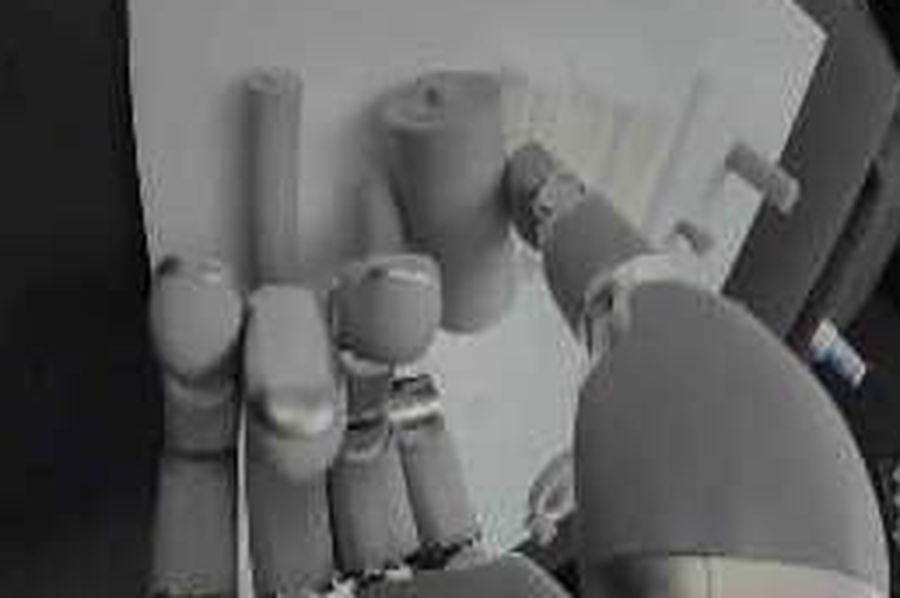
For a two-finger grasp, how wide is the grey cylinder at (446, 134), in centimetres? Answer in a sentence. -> The real-world width of the grey cylinder at (446, 134) is close to 2.9 centimetres.
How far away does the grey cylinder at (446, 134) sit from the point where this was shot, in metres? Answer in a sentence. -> Relative to the camera, the grey cylinder at (446, 134) sits at a depth of 0.116 metres.
